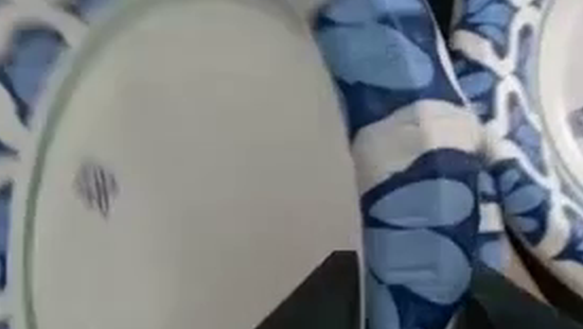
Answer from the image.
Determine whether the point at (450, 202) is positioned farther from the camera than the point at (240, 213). No
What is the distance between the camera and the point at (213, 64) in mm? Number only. 158
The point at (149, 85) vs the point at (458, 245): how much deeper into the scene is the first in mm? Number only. 79
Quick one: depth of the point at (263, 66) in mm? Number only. 149
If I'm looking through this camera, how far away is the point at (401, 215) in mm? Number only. 94
